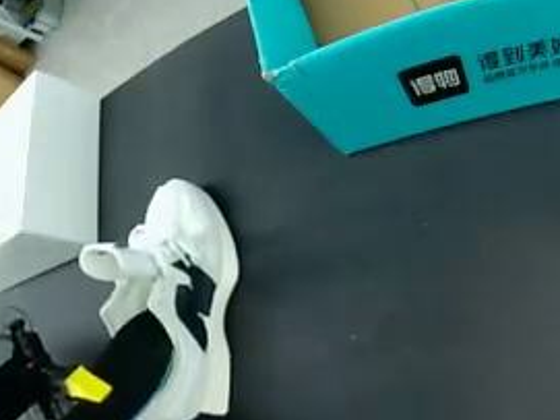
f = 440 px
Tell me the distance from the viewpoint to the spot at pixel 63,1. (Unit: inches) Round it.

122 inches

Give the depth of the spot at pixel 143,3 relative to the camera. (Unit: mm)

2342 millimetres

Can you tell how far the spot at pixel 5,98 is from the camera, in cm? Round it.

311 centimetres

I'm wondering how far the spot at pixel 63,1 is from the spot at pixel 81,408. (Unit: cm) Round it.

373 centimetres

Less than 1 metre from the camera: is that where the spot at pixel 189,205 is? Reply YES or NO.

YES

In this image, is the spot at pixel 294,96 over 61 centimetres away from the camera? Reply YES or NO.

NO

